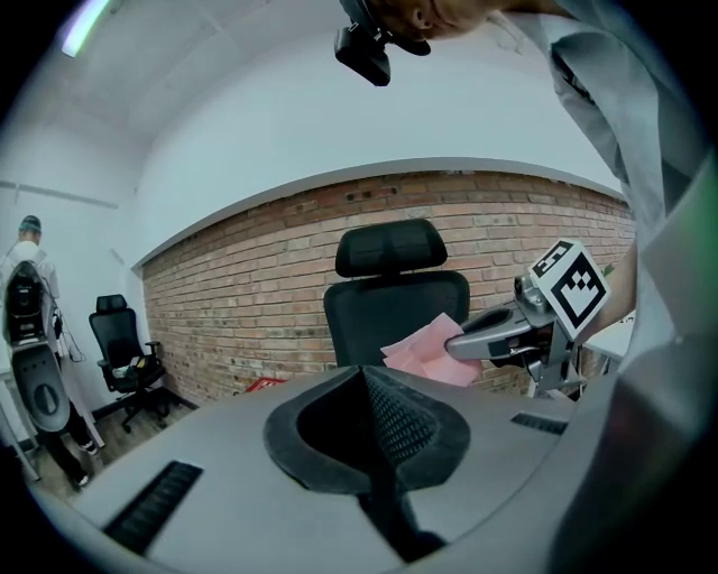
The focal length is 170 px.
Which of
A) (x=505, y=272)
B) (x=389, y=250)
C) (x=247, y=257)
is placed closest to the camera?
(x=389, y=250)

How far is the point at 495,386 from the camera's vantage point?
0.645 m

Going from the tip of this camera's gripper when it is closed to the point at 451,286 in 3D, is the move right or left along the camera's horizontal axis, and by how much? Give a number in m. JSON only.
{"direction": "right", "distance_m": 0.323}

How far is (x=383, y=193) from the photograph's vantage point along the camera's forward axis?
27.94 inches

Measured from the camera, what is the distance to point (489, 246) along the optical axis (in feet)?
2.163

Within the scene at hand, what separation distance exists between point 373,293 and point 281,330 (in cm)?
48.5

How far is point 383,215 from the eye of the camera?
71.0 centimetres

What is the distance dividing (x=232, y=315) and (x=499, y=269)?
1364 mm

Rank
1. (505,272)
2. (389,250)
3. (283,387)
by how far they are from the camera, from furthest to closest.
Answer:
(505,272) > (389,250) > (283,387)

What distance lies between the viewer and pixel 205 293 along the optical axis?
808 mm

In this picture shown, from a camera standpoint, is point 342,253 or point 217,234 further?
point 217,234

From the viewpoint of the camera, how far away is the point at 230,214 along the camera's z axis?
2.359 feet

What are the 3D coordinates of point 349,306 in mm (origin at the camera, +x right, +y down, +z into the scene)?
(-35, 76, 614)

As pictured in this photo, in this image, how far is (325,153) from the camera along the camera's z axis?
619mm

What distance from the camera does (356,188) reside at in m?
0.722

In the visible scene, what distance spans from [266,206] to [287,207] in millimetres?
132

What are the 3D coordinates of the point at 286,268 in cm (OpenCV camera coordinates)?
(-33.7, -8.2, 75.2)

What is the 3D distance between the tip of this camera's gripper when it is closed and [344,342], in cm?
50.1

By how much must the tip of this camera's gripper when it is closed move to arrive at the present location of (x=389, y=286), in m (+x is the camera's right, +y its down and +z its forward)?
(0.103, -0.052, 0.489)

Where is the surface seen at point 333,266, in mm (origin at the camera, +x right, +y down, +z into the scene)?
(-110, -86, 729)

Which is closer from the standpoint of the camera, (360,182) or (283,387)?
(283,387)

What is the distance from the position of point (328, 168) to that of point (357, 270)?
45.6 centimetres

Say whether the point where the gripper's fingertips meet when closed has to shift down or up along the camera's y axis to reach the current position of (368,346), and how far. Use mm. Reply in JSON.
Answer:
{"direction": "down", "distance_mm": 160}

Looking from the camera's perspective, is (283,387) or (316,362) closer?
(283,387)

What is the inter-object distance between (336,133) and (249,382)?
1351 millimetres

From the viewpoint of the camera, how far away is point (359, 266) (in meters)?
0.563

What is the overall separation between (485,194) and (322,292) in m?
0.919
